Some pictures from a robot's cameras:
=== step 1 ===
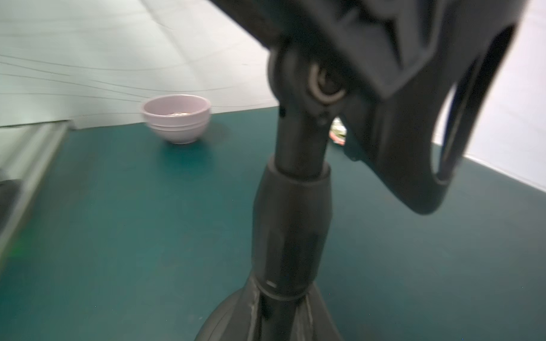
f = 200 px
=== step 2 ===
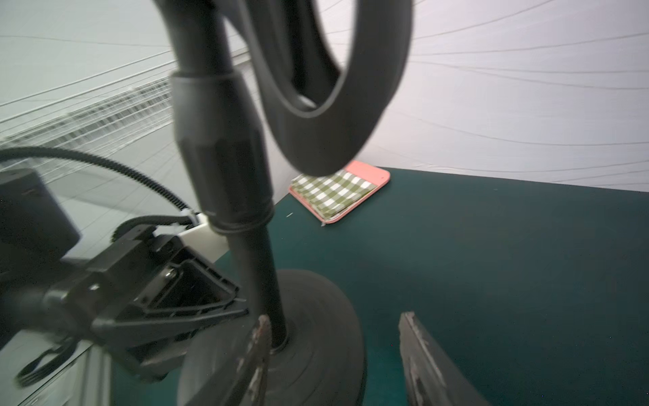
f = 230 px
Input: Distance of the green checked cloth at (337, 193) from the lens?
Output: 24.6 in
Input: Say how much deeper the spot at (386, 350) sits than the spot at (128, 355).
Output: 5.8 in
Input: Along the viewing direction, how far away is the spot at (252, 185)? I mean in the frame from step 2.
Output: 2.9 in
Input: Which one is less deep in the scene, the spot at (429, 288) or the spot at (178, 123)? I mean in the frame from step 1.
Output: the spot at (429, 288)
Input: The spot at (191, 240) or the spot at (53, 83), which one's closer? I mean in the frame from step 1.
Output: the spot at (191, 240)
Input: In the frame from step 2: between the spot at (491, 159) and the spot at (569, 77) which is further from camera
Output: the spot at (491, 159)
